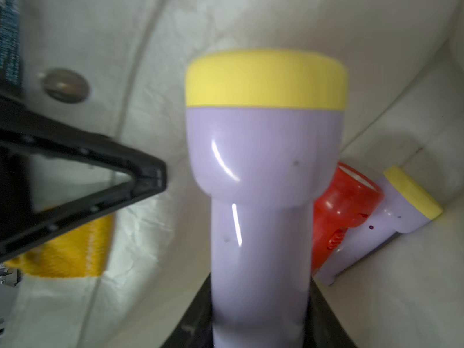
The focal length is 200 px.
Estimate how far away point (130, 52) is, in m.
0.070
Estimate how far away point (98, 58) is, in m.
0.069
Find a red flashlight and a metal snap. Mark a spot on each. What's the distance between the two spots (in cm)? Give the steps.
Red flashlight: pixel (345, 204), depth ≈ 14.3 cm
Metal snap: pixel (64, 85), depth ≈ 6.9 cm
Gap across the image ≈ 14.1 cm
Depth gap = 14.3 − 6.9 = 7.4 cm
Distance = √(gap across the image² + depth gap²) = √(14.1² + 7.4²) = 15.9 cm
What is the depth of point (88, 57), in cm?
6.8
